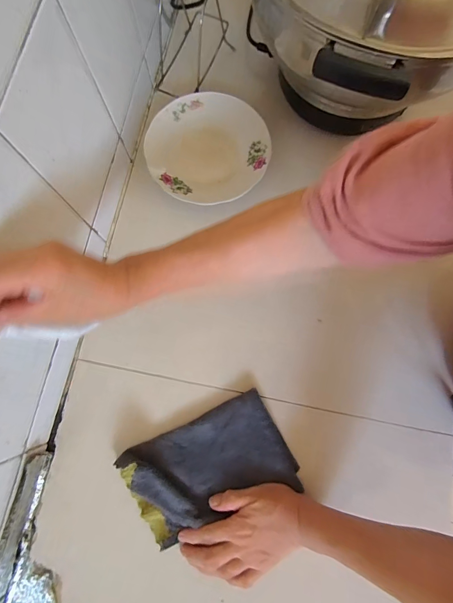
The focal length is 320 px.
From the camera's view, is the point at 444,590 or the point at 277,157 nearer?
the point at 444,590

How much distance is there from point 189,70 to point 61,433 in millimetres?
701

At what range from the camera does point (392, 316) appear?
19.60 inches

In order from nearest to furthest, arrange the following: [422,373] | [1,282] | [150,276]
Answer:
[1,282], [150,276], [422,373]

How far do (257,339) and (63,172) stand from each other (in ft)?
1.105

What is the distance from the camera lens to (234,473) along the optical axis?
0.439 m

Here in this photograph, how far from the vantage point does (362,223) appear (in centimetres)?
26.5

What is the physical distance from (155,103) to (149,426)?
1.751 ft

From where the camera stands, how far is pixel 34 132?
12.51 inches

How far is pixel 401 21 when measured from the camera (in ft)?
1.118

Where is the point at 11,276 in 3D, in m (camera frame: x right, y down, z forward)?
(-0.172, -0.020, 0.260)

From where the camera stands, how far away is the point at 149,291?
324 mm

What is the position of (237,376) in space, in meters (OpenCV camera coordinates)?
(0.016, 0.112, 0.485)

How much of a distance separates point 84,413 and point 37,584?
0.716 feet

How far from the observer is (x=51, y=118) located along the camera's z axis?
0.350 metres

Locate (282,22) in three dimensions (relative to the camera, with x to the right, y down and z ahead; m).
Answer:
(0.067, -0.332, 0.386)

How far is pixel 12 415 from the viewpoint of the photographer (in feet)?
1.241

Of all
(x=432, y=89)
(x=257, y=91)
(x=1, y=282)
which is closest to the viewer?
(x=1, y=282)

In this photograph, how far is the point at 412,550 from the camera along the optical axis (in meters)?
0.314

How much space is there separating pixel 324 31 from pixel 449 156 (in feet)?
0.821

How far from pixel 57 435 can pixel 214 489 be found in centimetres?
23.7

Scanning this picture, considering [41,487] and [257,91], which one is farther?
[257,91]

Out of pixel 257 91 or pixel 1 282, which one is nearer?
pixel 1 282
